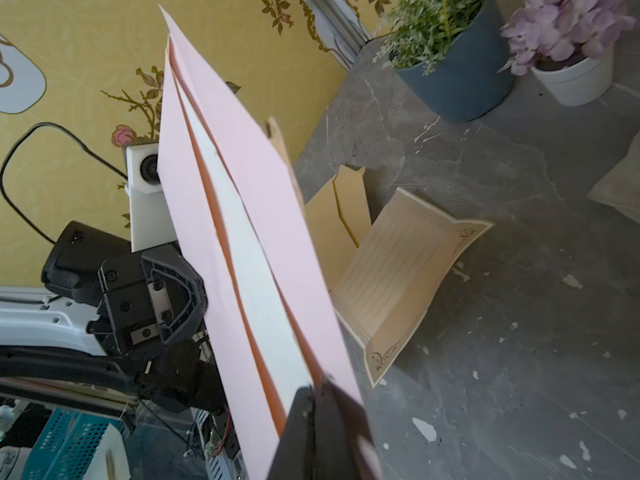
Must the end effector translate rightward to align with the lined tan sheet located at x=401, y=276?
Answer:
Yes
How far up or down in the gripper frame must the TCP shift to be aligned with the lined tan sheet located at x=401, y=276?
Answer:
Down 161 millimetres
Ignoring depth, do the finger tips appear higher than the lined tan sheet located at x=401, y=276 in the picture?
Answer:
No
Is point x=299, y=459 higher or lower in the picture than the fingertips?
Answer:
Lower
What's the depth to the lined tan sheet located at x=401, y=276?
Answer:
416 millimetres
